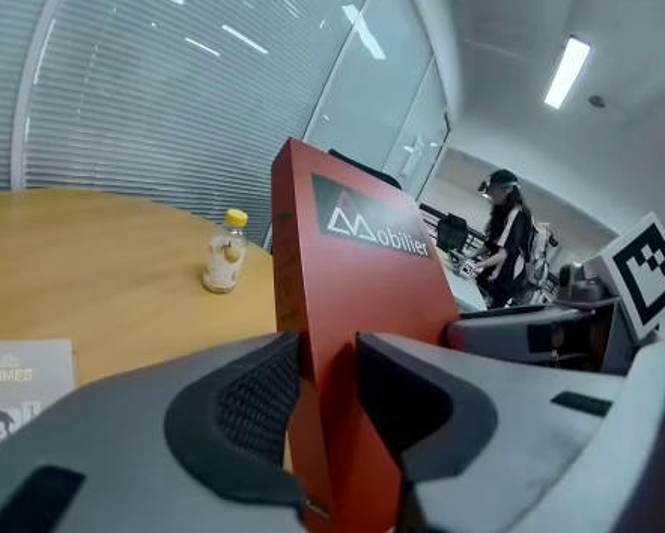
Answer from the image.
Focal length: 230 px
Give the pixel coordinates of the red book. Write null for anything that's not in the picture. 348,288
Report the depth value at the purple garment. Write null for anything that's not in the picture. null
